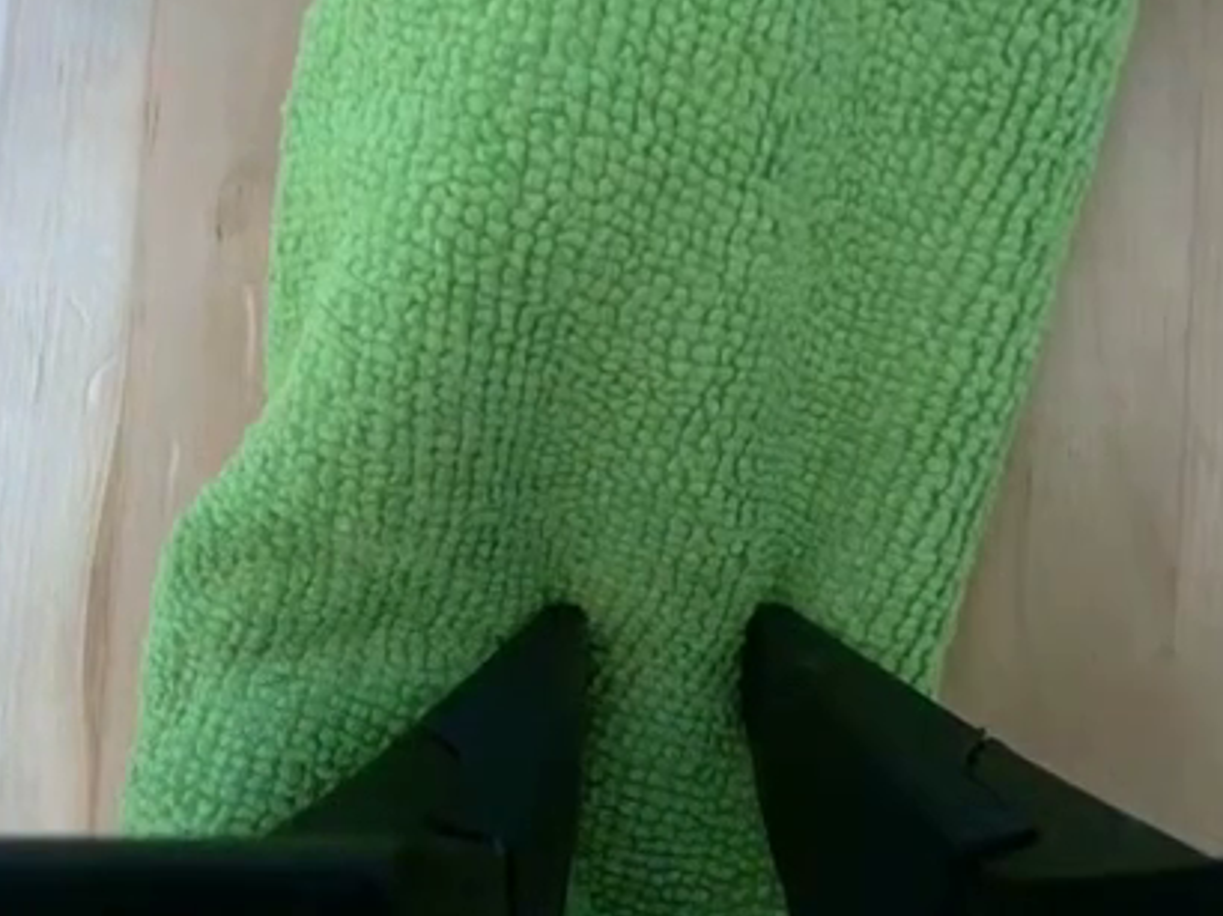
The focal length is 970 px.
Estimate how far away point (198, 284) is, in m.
0.14
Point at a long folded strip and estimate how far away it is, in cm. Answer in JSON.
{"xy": [666, 246], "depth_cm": 9.8}
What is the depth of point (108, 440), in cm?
14.3
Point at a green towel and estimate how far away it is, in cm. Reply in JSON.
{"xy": [663, 592], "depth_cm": 10.1}
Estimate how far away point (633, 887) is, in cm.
10.2
